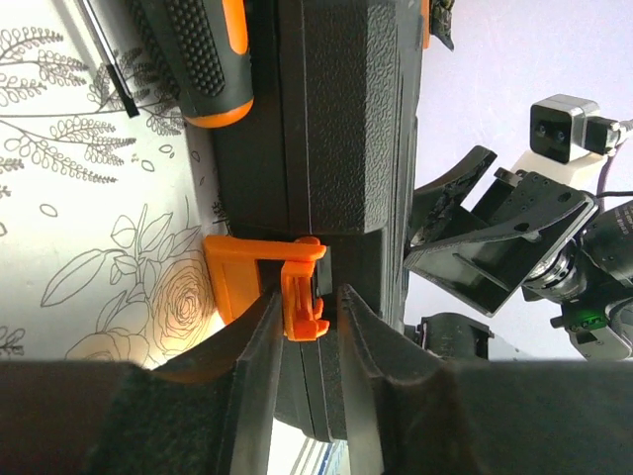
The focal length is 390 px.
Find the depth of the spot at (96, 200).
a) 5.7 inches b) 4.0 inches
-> b
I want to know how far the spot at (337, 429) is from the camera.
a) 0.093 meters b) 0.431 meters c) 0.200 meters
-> c
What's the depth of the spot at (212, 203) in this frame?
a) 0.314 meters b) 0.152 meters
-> b
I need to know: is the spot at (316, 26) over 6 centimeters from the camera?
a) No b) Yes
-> b
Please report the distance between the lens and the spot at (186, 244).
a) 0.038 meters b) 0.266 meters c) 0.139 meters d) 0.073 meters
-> c
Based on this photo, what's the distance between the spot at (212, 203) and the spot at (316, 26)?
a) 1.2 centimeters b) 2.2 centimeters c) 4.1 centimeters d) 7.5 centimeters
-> d
